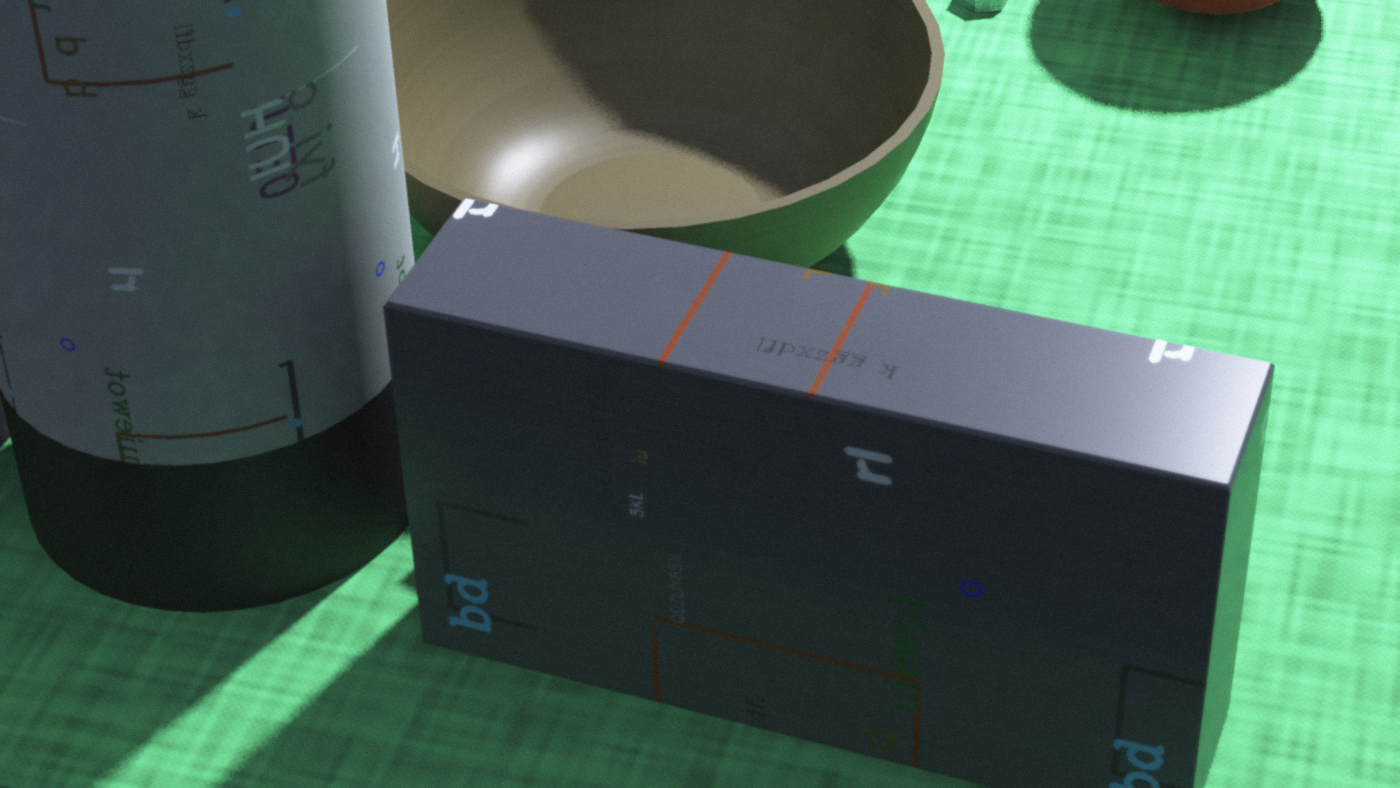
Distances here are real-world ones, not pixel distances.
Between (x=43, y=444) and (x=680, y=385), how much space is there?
144 millimetres

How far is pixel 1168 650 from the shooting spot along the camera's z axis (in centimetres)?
50.1

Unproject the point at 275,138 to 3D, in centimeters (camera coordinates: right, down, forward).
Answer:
(-7.8, -4.7, 51.9)

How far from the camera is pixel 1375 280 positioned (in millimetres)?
660

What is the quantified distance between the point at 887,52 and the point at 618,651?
190 mm

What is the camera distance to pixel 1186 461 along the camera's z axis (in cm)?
47.9

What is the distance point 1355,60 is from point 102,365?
1.150 ft

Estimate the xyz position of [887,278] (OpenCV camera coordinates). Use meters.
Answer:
(0.044, -0.027, 0.665)

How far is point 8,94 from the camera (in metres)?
0.508

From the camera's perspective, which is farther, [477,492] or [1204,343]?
[1204,343]

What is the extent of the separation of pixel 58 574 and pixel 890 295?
193 millimetres

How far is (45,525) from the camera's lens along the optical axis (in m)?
0.589

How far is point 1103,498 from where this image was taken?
1.591ft

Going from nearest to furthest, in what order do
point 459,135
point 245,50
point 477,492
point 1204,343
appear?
1. point 245,50
2. point 477,492
3. point 1204,343
4. point 459,135

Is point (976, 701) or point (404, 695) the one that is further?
point (404, 695)

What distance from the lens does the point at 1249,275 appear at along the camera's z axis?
2.174 ft

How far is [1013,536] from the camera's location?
19.60 inches
